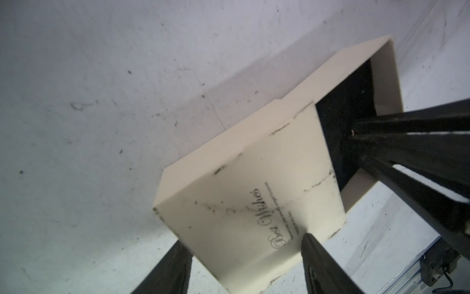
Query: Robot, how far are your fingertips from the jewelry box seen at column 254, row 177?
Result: Around 4.6 centimeters, I'd say.
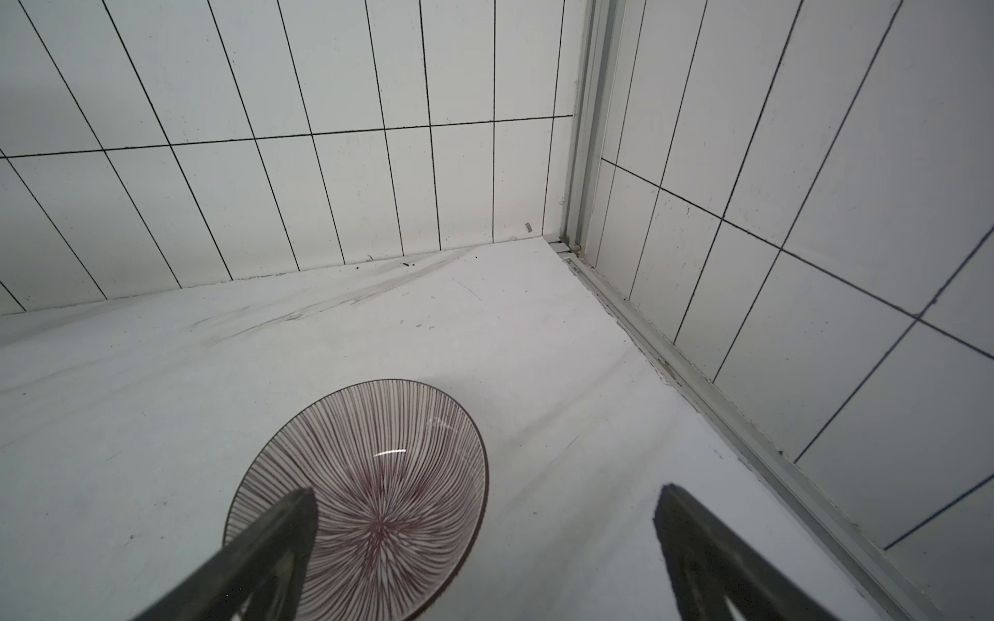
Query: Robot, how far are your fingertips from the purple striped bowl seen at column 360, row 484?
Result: Around 13.5 centimeters, I'd say.
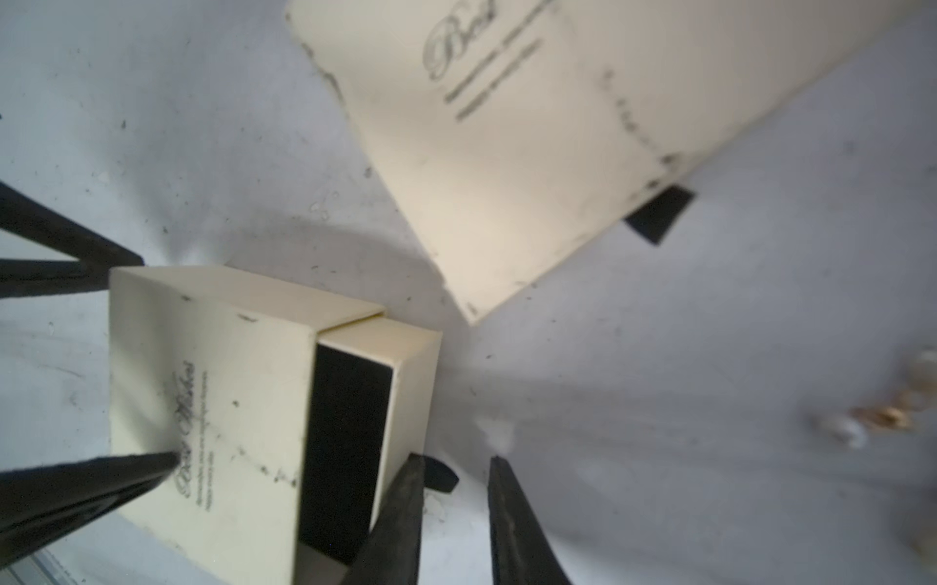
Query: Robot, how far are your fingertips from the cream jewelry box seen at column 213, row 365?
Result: Around 7.5 centimeters, I'd say.
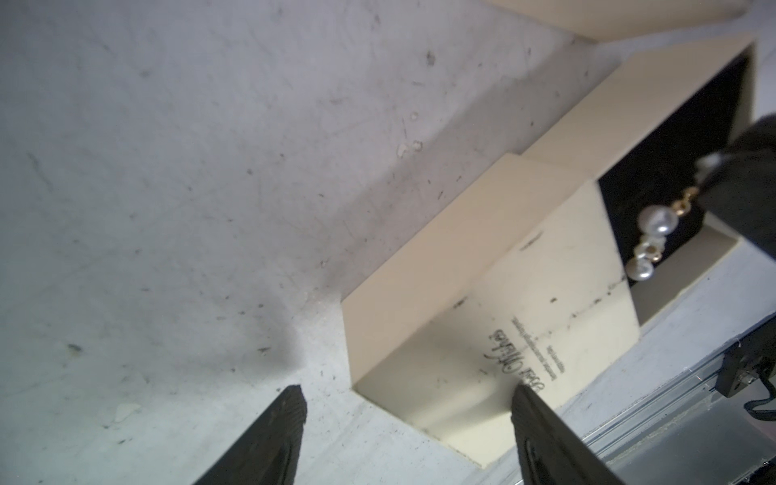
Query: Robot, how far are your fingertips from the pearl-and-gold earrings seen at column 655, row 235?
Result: Around 9.7 centimeters, I'd say.
